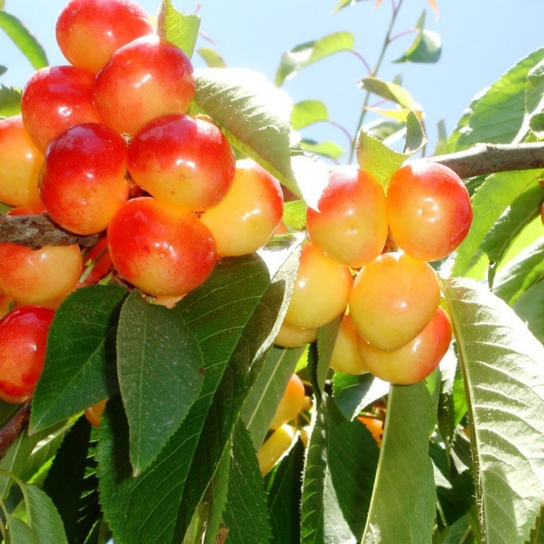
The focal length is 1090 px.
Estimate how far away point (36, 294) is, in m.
0.270
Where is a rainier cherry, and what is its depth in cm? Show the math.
Location: (161, 247)
Opposite edges: (112, 220), (209, 274)
Size in the image = √((209 - 112)² + (274 - 220)²) = 111 px
Real size ≈ 2.5 cm
Distance from the camera = focal length × real size / size in the image = 1090 × 2.5 / 111 = 24.5 cm
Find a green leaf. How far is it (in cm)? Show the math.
Location: (154, 374)
Opposite edges: (143, 470), (154, 305)
Size in the image = √((154 - 143)² + (470 - 305)²) = 165 px
Real size ≈ 3.5 cm
Distance from the camera = focal length × real size / size in the image = 1090 × 3.5 / 165 = 23.1 cm
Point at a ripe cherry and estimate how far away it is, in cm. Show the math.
Location: (182, 161)
Opposite edges: (131, 141), (231, 181)
Size in the image = √((231 - 131)² + (181 - 141)²) = 108 px
Real size ≈ 2.4 cm
Distance from the camera = focal length × real size / size in the image = 1090 × 2.4 / 108 = 24.2 cm
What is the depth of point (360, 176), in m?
0.267
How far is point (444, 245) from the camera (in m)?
0.263
